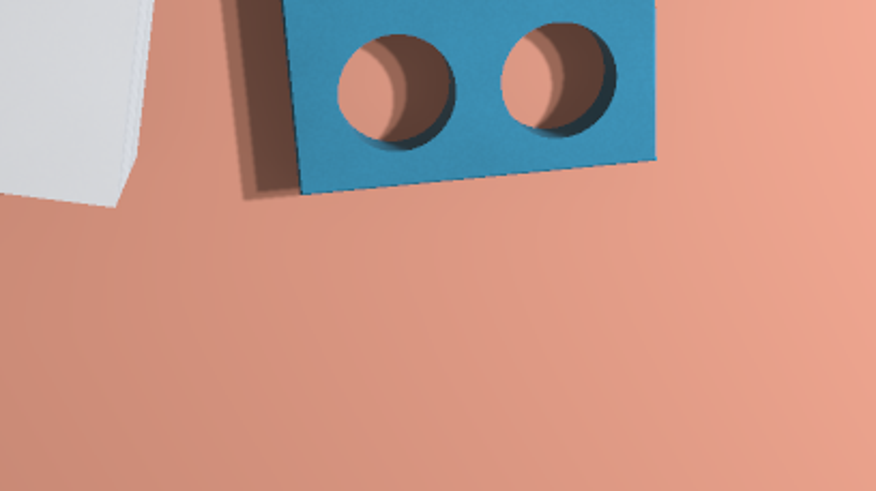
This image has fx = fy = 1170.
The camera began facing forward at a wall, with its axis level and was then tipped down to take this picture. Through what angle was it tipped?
Approximately 70 deg.
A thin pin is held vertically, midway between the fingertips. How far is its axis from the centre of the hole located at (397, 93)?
Approximately 19 mm.
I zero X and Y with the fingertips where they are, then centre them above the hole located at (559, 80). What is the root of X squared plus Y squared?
Approximately 49 mm.
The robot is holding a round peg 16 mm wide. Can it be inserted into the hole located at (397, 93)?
Yes.
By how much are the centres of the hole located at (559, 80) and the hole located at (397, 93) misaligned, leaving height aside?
Approximately 32 mm.
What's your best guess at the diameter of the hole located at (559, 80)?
Approximately 23 mm.
